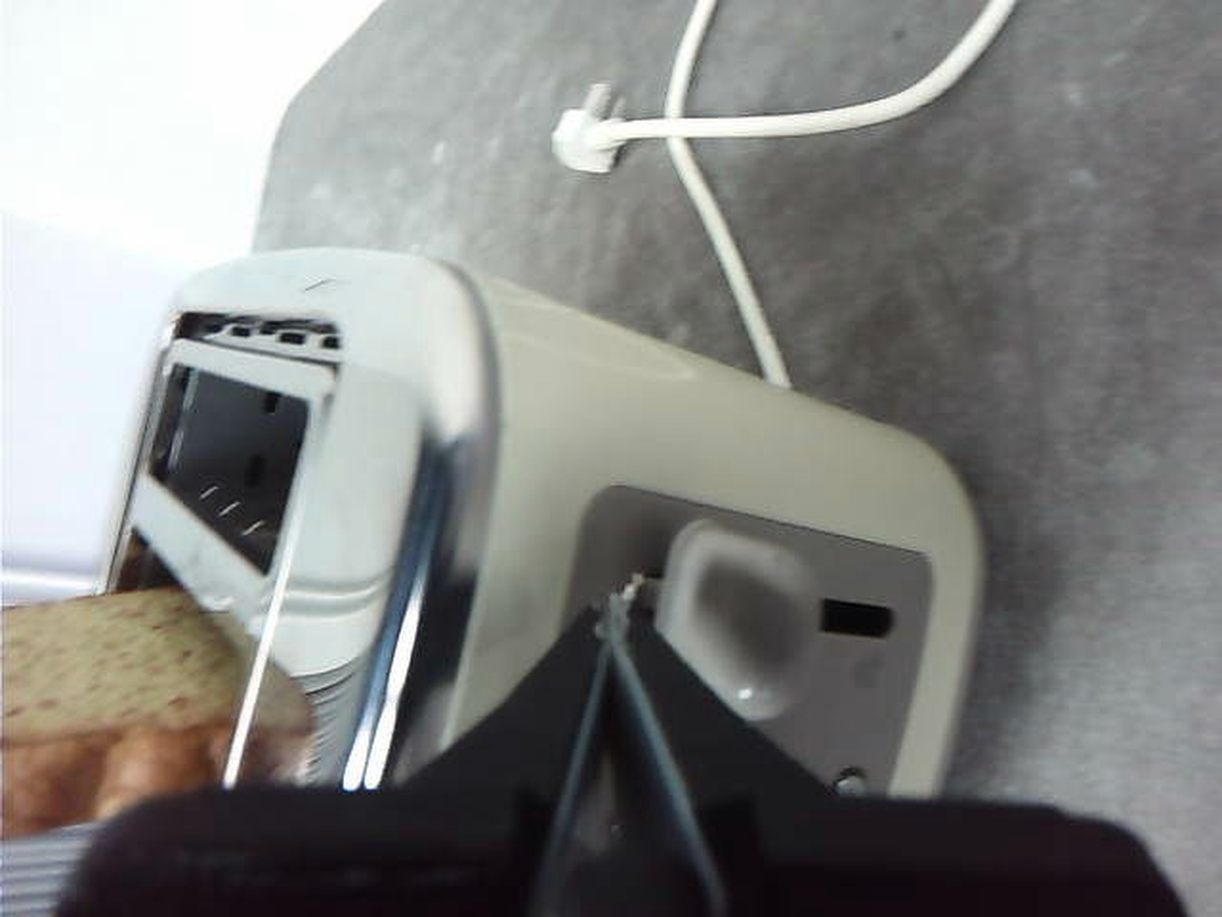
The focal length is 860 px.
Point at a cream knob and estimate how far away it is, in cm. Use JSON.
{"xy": [749, 619], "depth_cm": 13.9}
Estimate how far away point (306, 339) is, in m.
0.184
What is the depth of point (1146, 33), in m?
0.241
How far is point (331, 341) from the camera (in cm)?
17.3
